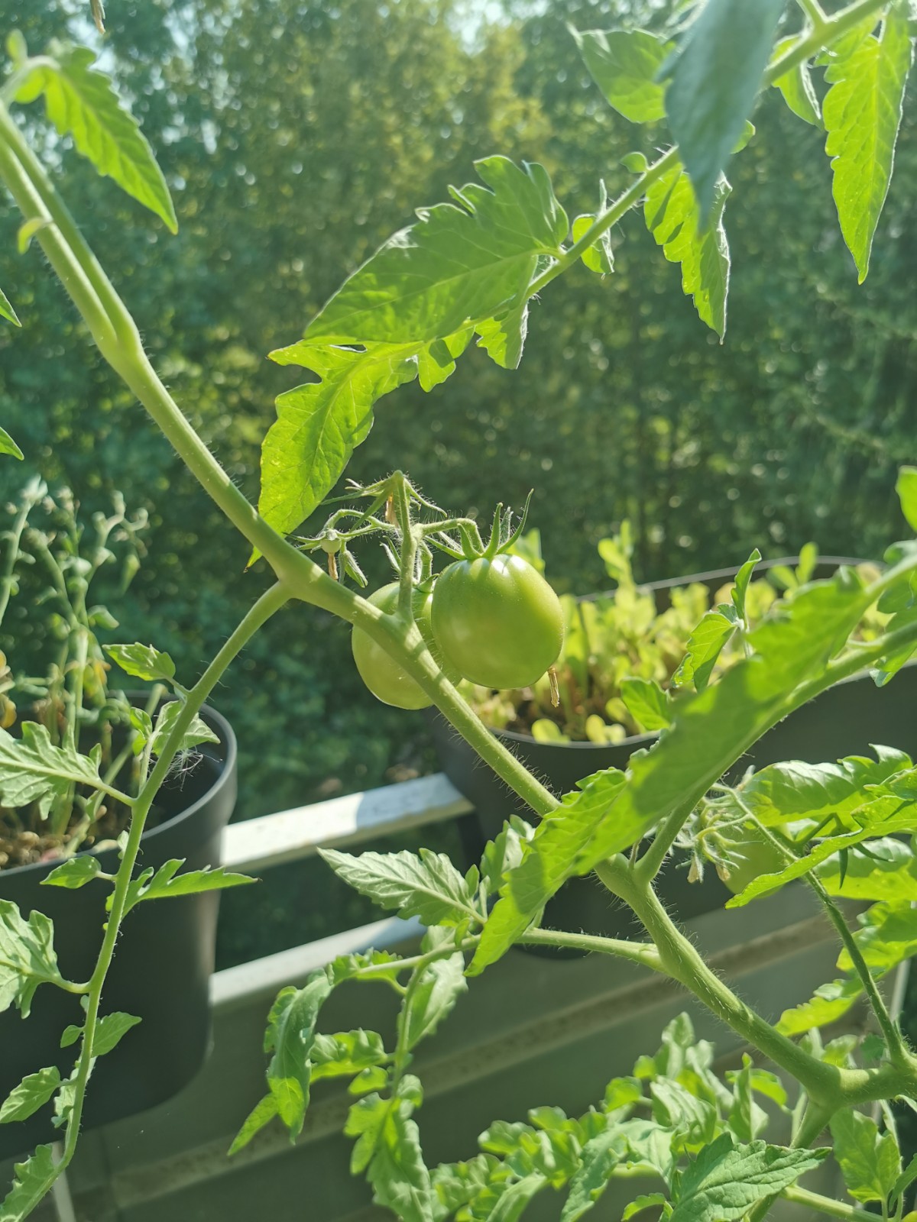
Would the shaded leaf at column 409, row 884 make it through a 4 centimeters-wide passage?

Yes

Estimate depth: the unripe tomato at column 497, row 621. Give it in cm.

50.5 centimeters

Would the sunlit leaf at column 450, row 262 go between two walls 10 centimeters apart?

Yes

check: width of the unripe tomato at column 497, row 621 < 2 centimeters?

No

How long is the sunlit leaf at column 450, row 262 (cm)?

9.0 centimeters

Depth estimate for the tomato leaf at column 678, row 755, please. Give it in cm.

36.1 centimeters

